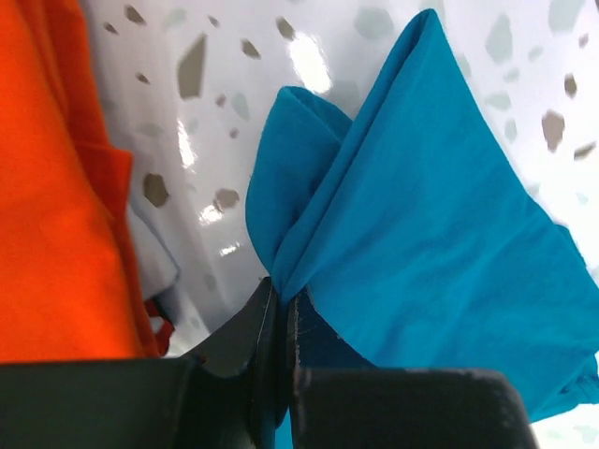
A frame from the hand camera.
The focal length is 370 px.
Does the surface at [50, 246] lie farther from the camera than the surface at [370, 36]? Reply YES or NO.
Answer: NO
What depth does the camera see the surface at [358, 66] at? (Unit: m) Roughly is fine. Use a full sentence.
Answer: From the viewpoint of this photo, the surface at [358, 66] is 0.18m away.
What's the distance to the surface at [585, 112] from the camera position? (Unit: m) Roughly is fine. Use a full sentence.
Answer: From where the picture was taken, the surface at [585, 112] is about 0.19m away.
depth of the surface at [498, 81]
(Unit: m) Roughly is fine. Use a full sentence.
Answer: In camera coordinates, the surface at [498, 81] has a depth of 0.19m.
What is the distance between the surface at [265, 432] and the surface at [370, 36], measured point to point? (Unit: m) Roughly is fine. Use a full sentence.
Answer: Between the surface at [265, 432] and the surface at [370, 36], the distance is 0.18m.
what depth is the surface at [265, 432] at
(Unit: m) Roughly is fine. Use a full sentence.
Answer: In this image, the depth of the surface at [265, 432] is roughly 0.07m.
